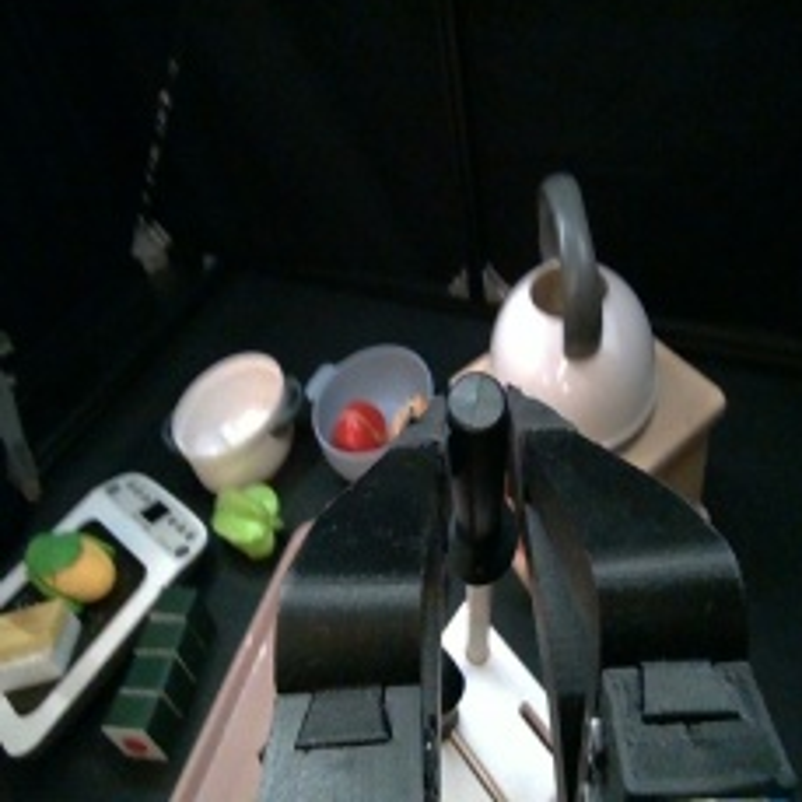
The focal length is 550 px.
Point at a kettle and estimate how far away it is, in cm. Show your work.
Position in the image: (572, 334)
Edge pixels: (515, 286), (648, 331)
Span in pixels = √((648 - 515)² + (331 - 286)²) = 140 px
Actual span ≈ 9.4 cm
Depth = focal length · actual span / span in pixels = 550 · 9.4 / 140 = 36.9 cm
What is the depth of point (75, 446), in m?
0.67
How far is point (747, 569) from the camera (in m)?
0.43
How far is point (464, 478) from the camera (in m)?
0.14
